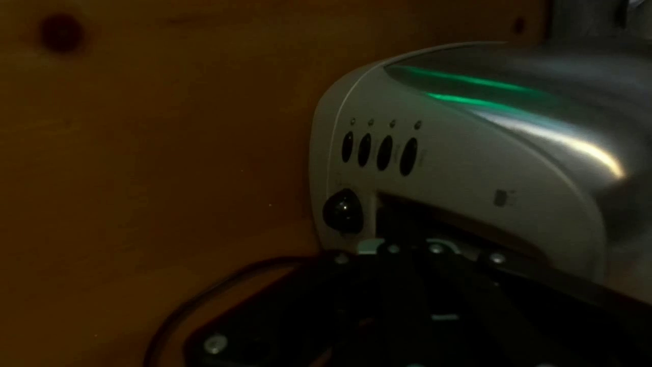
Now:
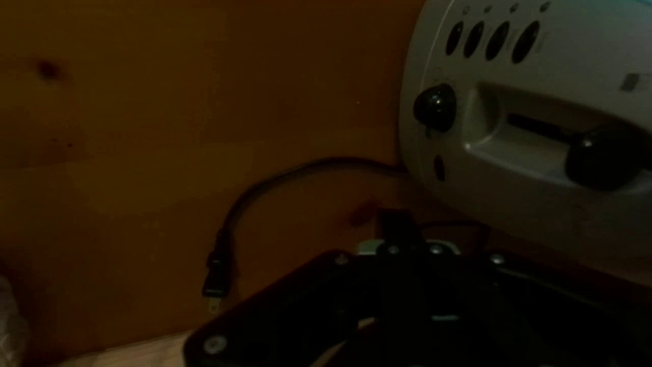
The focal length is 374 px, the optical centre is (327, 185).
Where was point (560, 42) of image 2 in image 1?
[436, 159]
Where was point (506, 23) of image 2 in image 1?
[389, 137]
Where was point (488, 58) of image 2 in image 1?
[380, 168]
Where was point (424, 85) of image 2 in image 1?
[329, 190]
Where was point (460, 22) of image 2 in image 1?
[350, 132]
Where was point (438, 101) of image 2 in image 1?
[345, 206]
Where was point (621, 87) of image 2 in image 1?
[495, 202]
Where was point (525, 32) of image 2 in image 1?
[406, 148]
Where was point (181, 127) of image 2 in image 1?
[77, 274]
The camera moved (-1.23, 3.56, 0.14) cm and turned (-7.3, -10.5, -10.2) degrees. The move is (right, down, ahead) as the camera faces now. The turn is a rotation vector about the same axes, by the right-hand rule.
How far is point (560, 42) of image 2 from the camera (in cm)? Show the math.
In image 1: (436, 159)
Lens distortion: small
With the camera's turn undone = (436, 159) rotated by (7.3, 10.5, 10.2) degrees = (525, 135)
Disparity in y = 135 - 42 = 93 px
Pixels from centre = 135 - 185 = -50 px
Depth = (focal length * move down - pixels from centre * move ahead) / disparity = (374 * 3.56 - (-50) * 0.14) / 93 = (1331.44 - (-7)) / 93 = 1338.44 / 93 = 14.4 cm
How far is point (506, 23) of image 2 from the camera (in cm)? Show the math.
In image 1: (389, 137)
Lens distortion: small
With the camera's turn undone = (389, 137) rotated by (7.3, 10.5, 10.2) degrees = (477, 103)
Disparity in y = 103 - 23 = 80 px
Pixels from centre = 103 - 185 = -82 px
Depth = (focal length * move down - pixels from centre * move ahead) / disparity = (374 * 3.56 - (-82) * 0.14) / 80 = (1331.44 - (-11.48)) / 80 = 1342.92 / 80 = 16.8 cm
